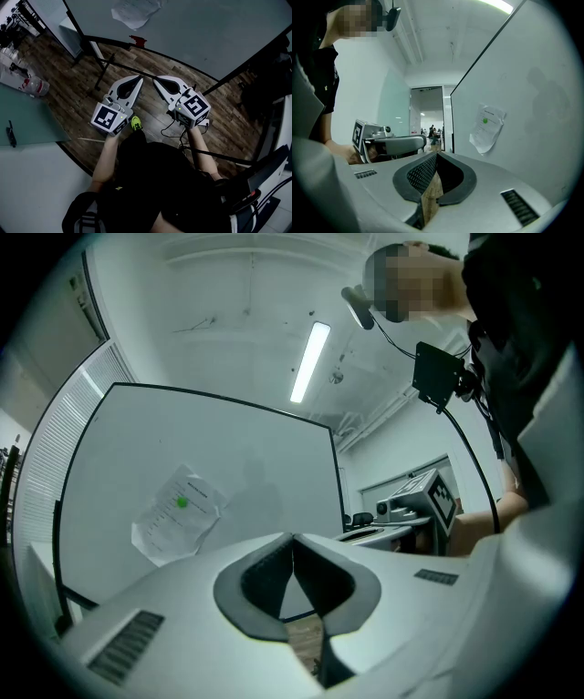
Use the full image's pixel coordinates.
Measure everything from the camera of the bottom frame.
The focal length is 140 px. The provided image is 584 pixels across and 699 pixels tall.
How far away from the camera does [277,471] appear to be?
1.662 ft

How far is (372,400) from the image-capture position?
8.654ft

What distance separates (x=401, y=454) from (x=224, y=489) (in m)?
3.025

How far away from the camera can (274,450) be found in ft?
1.749

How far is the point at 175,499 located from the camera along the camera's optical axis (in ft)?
1.061

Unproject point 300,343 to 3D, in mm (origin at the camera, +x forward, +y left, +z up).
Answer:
(1722, -134, 1906)

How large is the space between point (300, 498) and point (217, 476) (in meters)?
0.295

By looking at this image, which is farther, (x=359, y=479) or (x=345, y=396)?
(x=359, y=479)

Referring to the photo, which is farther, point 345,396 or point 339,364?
point 345,396

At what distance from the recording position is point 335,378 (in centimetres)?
155.1

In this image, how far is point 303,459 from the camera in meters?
0.579

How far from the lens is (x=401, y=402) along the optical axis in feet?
6.054

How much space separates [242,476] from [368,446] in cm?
341.0

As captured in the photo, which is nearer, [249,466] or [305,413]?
[249,466]

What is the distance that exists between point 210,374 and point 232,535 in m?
2.932

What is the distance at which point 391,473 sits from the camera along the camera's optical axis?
2455 mm

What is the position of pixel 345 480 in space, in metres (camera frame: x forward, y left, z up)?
(3.335, -1.370, -0.369)
